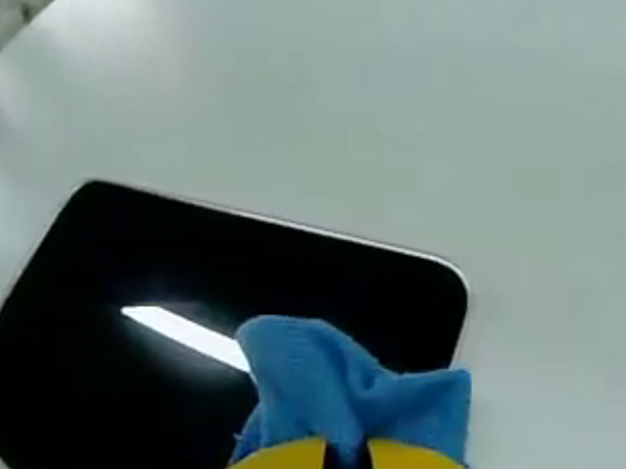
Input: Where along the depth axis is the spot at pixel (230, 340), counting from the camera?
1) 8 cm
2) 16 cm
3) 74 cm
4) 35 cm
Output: 2
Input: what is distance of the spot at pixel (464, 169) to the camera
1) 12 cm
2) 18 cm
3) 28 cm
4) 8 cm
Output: 2
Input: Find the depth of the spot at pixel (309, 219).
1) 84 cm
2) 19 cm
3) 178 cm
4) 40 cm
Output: 2
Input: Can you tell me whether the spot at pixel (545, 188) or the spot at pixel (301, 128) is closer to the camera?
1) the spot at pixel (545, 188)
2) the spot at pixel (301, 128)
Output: 1
